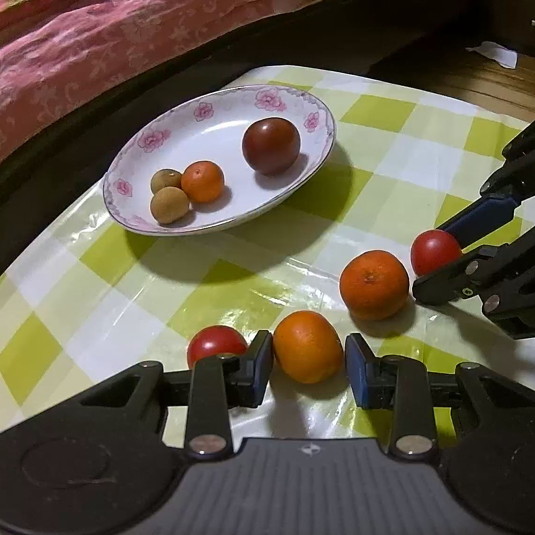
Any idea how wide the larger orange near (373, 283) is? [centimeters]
3.4 cm
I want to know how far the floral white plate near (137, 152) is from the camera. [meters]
0.267 m
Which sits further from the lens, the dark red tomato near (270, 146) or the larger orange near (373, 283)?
the dark red tomato
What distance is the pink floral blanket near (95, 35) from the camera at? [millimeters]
233 mm
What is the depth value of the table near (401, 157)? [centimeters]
25.4 cm
